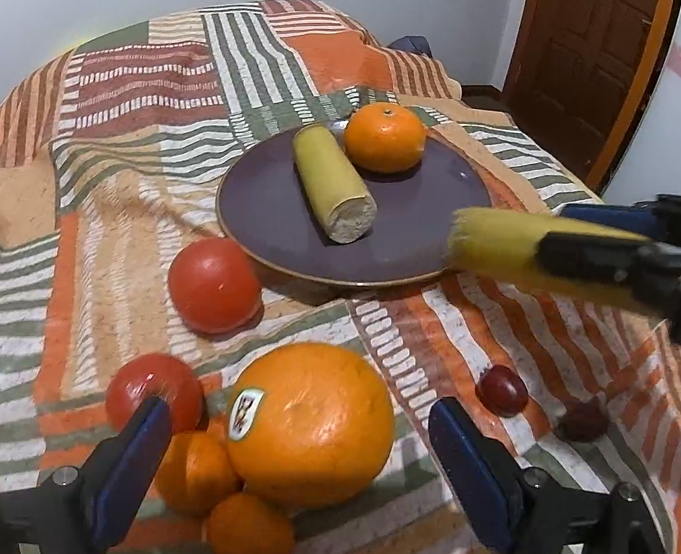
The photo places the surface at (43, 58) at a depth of 0.713 m.
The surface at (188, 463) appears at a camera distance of 0.119 m.
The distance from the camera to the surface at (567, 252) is 0.118 m.
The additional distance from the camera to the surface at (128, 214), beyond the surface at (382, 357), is 0.067 m.
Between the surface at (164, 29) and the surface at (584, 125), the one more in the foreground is the surface at (164, 29).
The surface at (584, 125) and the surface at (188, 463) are 2.163 m apart.
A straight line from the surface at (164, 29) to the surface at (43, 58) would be 0.808 m long.
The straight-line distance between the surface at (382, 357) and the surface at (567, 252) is 0.099 m.
